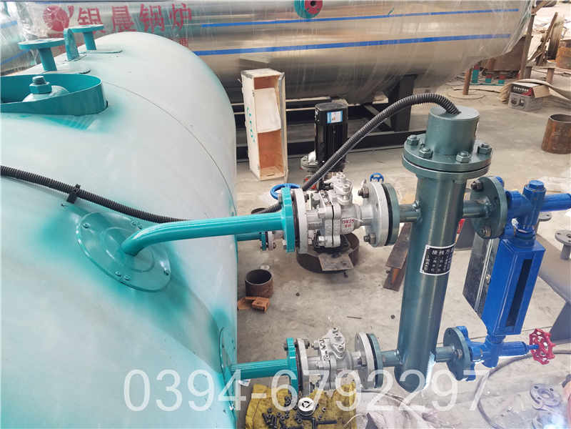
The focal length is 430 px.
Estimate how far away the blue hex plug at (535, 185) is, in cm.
79.0
